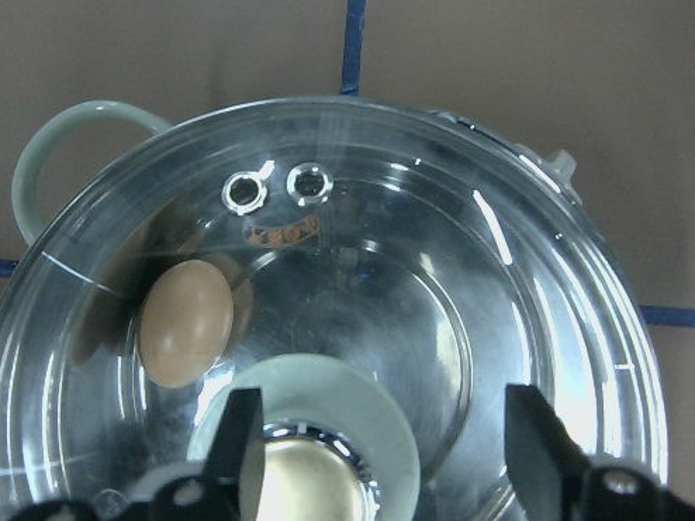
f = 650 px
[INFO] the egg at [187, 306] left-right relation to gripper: Left.
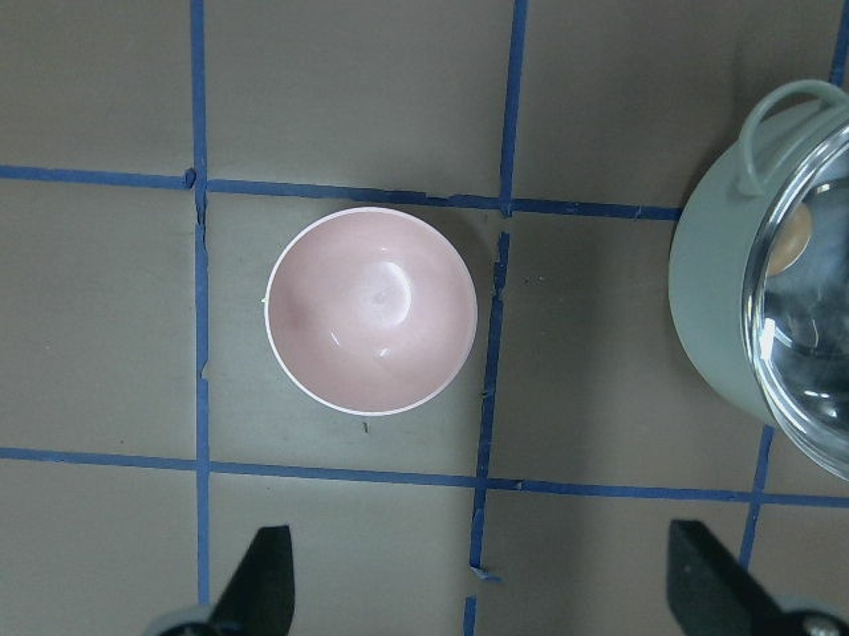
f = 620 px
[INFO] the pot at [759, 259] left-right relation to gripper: Right.
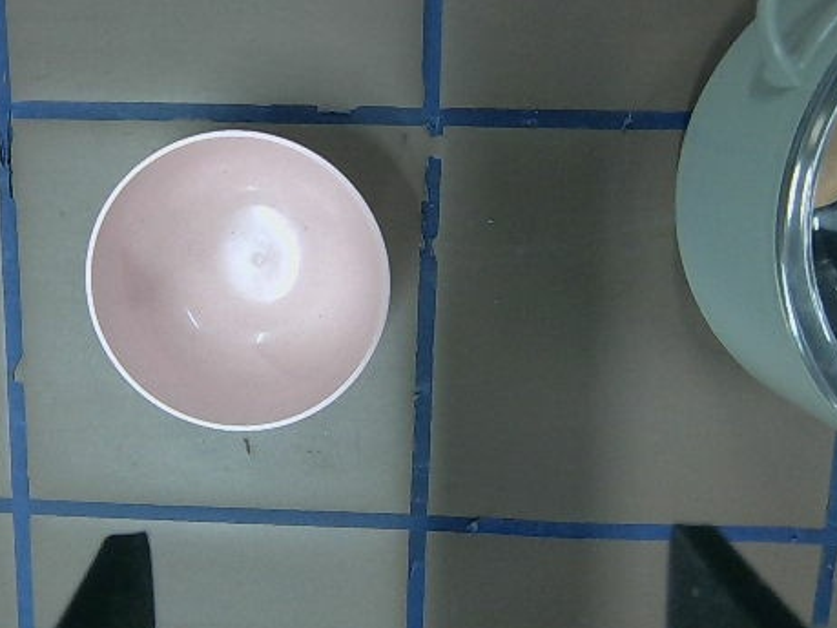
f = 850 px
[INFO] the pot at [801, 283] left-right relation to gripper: Right.
